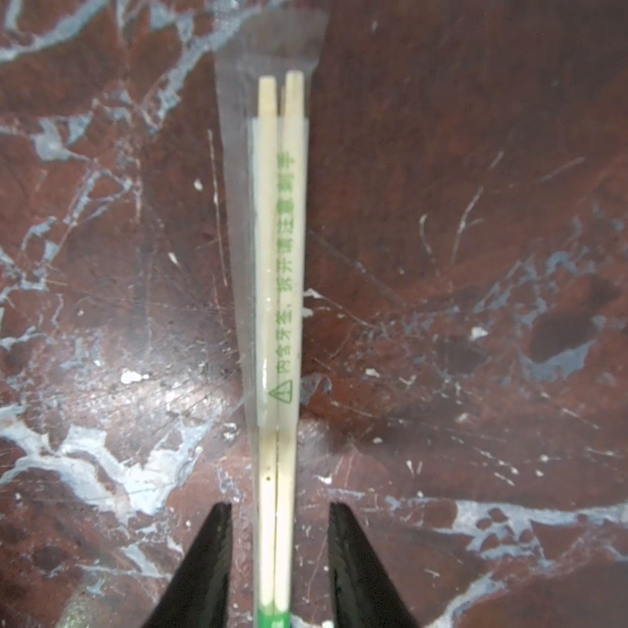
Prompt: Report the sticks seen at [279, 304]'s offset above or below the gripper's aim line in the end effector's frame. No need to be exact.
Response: Measured in the wrist cam image, the sticks seen at [279, 304]'s vertical distance from the end effector's aim line is 0.05m up.

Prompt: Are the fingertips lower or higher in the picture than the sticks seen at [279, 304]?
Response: In the picture, the fingertips appear lower than the sticks seen at [279, 304].

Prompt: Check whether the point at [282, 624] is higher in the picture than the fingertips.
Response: No.

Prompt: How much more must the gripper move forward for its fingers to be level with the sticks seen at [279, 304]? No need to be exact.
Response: Depth-wise, along the approach, the sticks seen at [279, 304] lie in front of the fingers by 0.02m.

